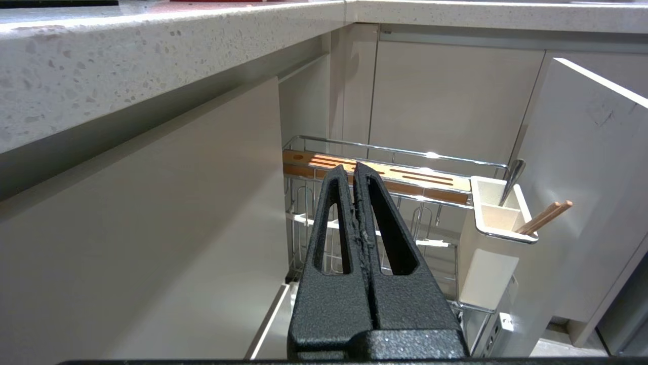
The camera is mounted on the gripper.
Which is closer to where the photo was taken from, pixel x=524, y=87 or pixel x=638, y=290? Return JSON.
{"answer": "pixel x=524, y=87"}
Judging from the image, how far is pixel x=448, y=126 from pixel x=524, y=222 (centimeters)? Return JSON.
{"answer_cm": 31.0}
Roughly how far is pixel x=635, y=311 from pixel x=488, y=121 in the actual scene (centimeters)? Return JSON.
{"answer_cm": 63.1}
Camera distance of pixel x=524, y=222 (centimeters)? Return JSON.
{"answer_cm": 47.8}
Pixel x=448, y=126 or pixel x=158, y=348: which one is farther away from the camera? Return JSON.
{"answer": "pixel x=448, y=126"}
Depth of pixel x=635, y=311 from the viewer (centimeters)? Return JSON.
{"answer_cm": 81.2}
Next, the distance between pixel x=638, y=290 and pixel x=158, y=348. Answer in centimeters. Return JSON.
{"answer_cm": 107.2}
